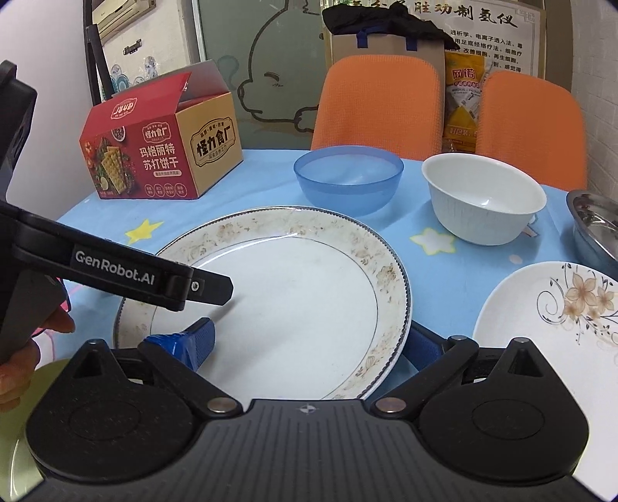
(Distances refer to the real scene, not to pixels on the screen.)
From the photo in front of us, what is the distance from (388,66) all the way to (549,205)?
590 millimetres

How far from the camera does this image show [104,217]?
0.324 meters

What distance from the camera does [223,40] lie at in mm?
1188

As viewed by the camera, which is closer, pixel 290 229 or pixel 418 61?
pixel 290 229

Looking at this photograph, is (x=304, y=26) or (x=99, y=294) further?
(x=304, y=26)

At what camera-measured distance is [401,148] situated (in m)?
0.694

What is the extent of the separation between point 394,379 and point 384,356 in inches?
0.77

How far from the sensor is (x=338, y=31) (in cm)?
82.8

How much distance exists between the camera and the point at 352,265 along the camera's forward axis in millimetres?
171

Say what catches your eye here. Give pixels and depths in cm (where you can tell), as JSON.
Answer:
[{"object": "steel bowl", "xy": [595, 220]}, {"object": "small flowered plate", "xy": [552, 316], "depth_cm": 13.3}, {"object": "blue bowl", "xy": [347, 177]}, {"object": "white bowl", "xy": [483, 197], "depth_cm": 24.5}]

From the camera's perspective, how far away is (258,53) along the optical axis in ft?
3.902

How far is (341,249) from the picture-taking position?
0.180 m

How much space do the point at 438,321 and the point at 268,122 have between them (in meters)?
1.477

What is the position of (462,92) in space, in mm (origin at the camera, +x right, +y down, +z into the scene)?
(564, -585, 833)

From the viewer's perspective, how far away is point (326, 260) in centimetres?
17.9

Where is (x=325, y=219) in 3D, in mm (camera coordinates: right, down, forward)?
(11, -21, 193)

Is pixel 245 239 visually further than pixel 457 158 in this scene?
No

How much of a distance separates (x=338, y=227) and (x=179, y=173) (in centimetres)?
21.8
